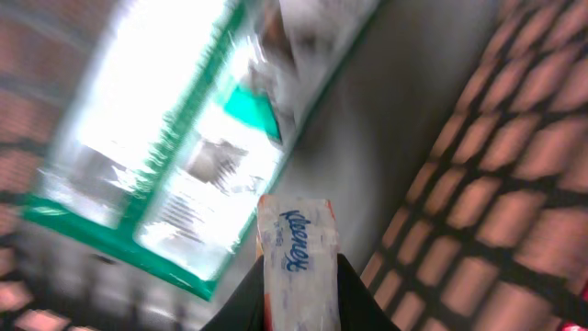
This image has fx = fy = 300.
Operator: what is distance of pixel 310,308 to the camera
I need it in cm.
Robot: The camera is 7.0 centimetres from pixel 310,308.
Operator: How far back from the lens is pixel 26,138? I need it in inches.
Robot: It's 6.9 inches away.
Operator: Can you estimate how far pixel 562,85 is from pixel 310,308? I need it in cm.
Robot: Looks like 14.3 centimetres.
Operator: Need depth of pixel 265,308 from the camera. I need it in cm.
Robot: The depth is 7.1 centimetres.
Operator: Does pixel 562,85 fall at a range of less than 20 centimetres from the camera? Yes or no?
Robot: Yes
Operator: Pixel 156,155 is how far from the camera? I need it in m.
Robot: Around 0.182 metres.
